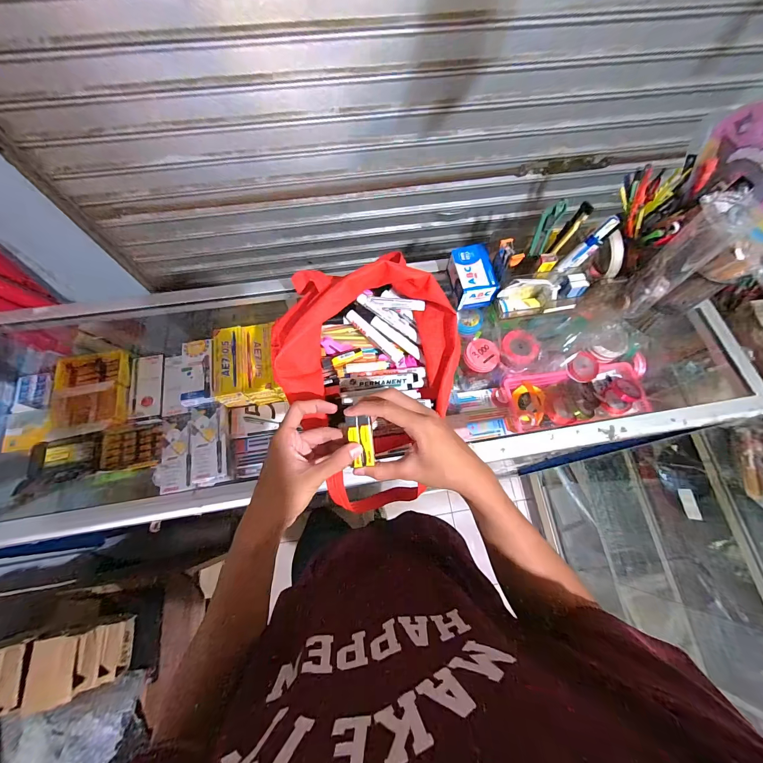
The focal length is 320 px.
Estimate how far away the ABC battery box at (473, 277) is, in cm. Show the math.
Edges: (465, 246), (480, 307)
True size across the view ≈ 10.9 cm
Size in pixels = √((480 − 465)² + (307 − 246)²) = 63 px
Depth = focal length × true size / size in pixels = 320 × 10.9 / 63 = 55.4 cm
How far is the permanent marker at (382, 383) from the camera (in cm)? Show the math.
Edges: (339, 382), (425, 380)
True size across the view ≈ 12.3 cm
Size in pixels = √((425 − 339)² + (382 − 380)²) = 86 px
Depth = focal length × true size / size in pixels = 320 × 12.3 / 86 = 45.8 cm
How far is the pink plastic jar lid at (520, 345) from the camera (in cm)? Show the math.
Edges: (500, 348), (540, 348)
True size across the view ≈ 8.3 cm
Size in pixels = 540 − 500 = 40 px
Depth = focal length × true size / size in pixels = 320 × 8.3 / 40 = 66.4 cm
